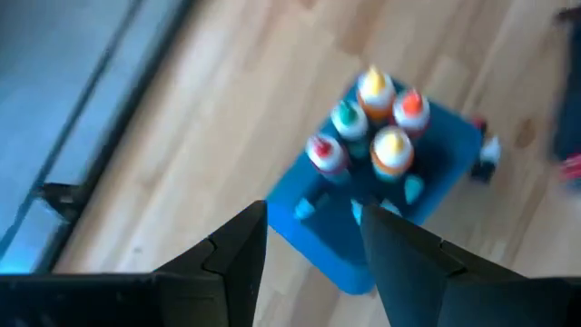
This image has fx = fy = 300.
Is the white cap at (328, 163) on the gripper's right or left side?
Right.
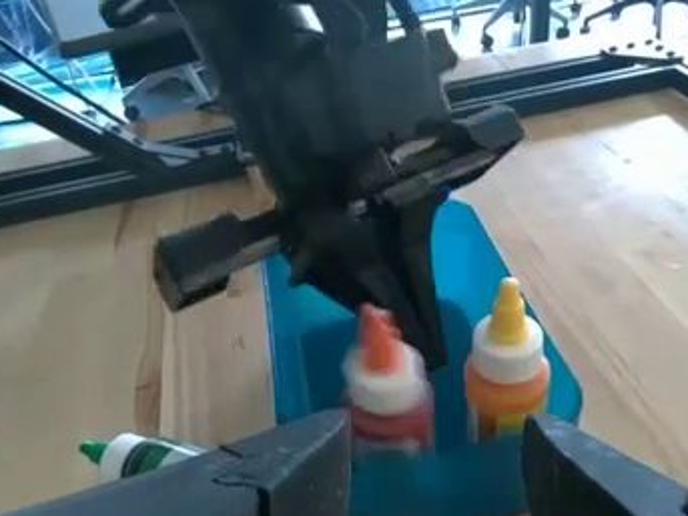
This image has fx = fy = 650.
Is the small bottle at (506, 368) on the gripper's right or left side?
Right.
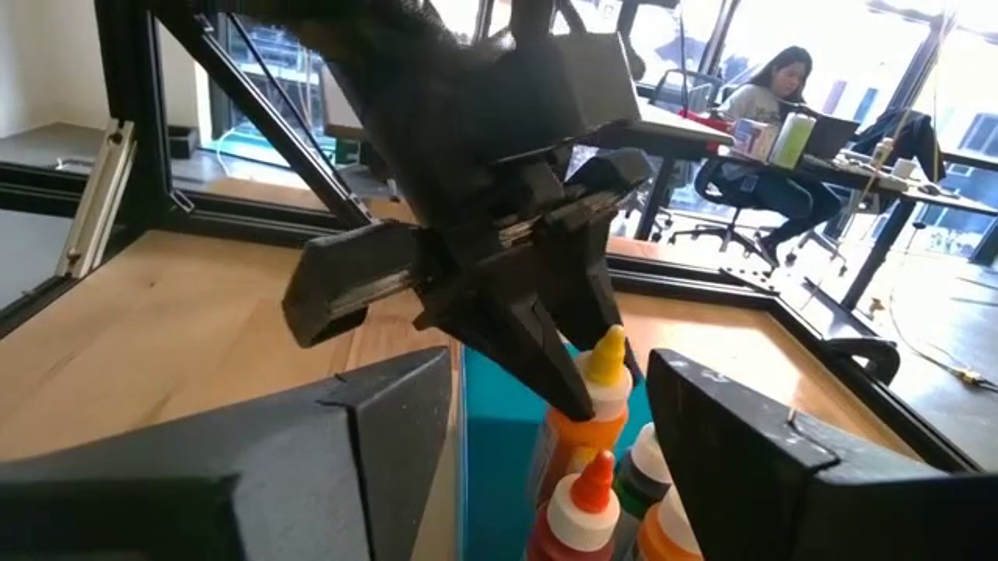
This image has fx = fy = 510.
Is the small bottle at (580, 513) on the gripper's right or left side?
Right.
